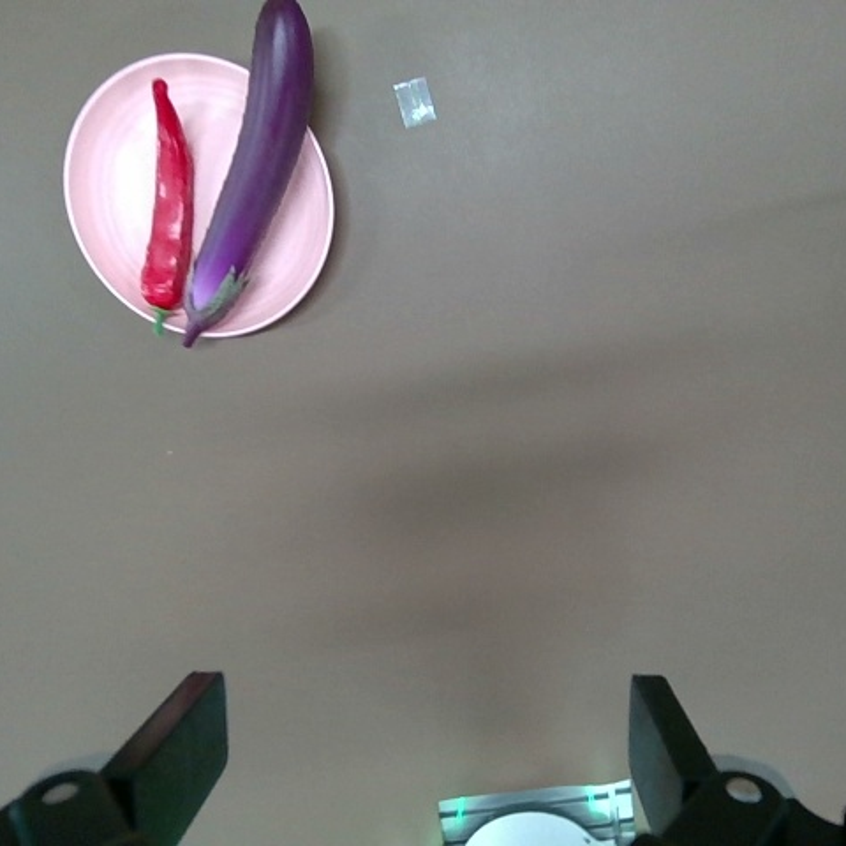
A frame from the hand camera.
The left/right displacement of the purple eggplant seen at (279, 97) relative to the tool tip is 118mm to the left.
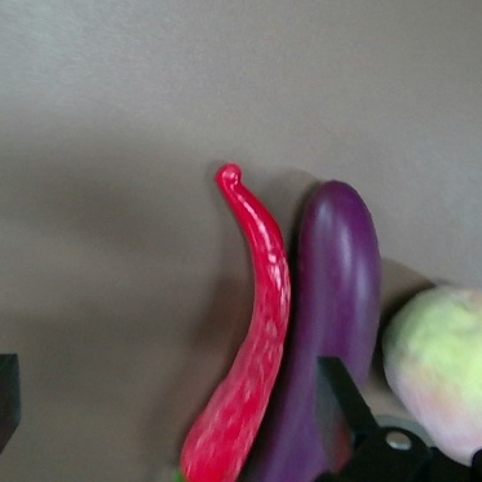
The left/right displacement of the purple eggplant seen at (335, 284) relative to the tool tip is 73mm to the right.
